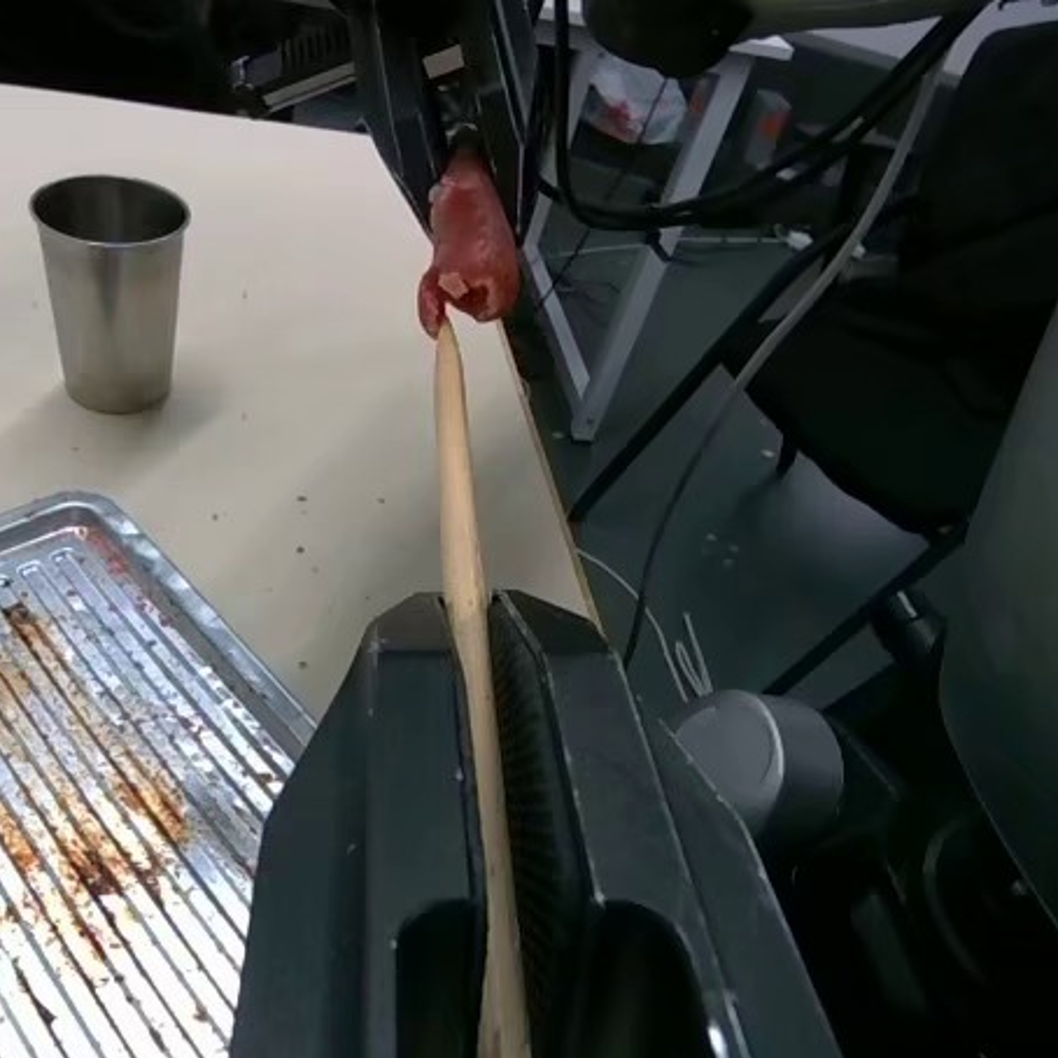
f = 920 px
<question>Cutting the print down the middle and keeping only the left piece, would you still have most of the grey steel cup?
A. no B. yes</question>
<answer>B. yes</answer>
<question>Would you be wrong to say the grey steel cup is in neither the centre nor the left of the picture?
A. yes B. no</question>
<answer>A. yes</answer>
